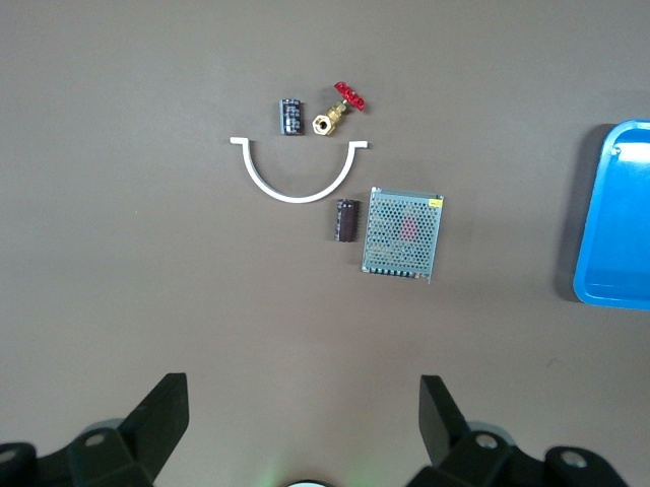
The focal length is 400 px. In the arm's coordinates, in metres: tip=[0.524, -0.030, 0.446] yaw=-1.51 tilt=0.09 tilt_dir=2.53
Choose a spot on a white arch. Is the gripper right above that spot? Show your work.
White arch: at (296, 199)
Spot straight below the gripper: (338, 240)
Error right in the image ≈ -0.060 m
Error up in the image ≈ 0.067 m
Image right, in the arm's axes = (cos(yaw), sin(yaw)) = (cos(-1.51), sin(-1.51)) = (0.061, -0.998)
Image up, in the arm's axes = (-sin(yaw), cos(yaw)) = (0.998, 0.061)
Move = error right × image right + error up × image up = -0.060 × (0.061, -0.998) + 0.067 × (0.998, 0.061) = (0.063, 0.064) m
Goal = tip + move = (0.524, -0.030) + (0.063, 0.064) = (0.587, 0.034) m
Distance to move = √(0.063² + 0.064²) = 0.090 m
Lined up (within 0.02 m)? 0.090 ≥ 0.02, so no
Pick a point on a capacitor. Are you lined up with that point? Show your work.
Capacitor: at (348, 219)
Spot straight below the gripper: (338, 240)
Error right in the image ≈ 0.017 m
Error up in the image ≈ 0.035 m
Image right, in the arm's axes = (cos(yaw), sin(yaw)) = (cos(-1.51), sin(-1.51)) = (0.061, -0.998)
Image up, in the arm's axes = (-sin(yaw), cos(yaw)) = (0.998, 0.061)
Move = error right × image right + error up × image up = 0.017 × (0.061, -0.998) + 0.035 × (0.998, 0.061) = (0.036, -0.015) m
Goal = tip + move = (0.524, -0.030) + (0.036, -0.015) = (0.560, -0.045) m
Distance to move = √(0.036² + (-0.015)²) = 0.039 m
Lined up (within 0.02 m)? 0.039 ≥ 0.02, so no
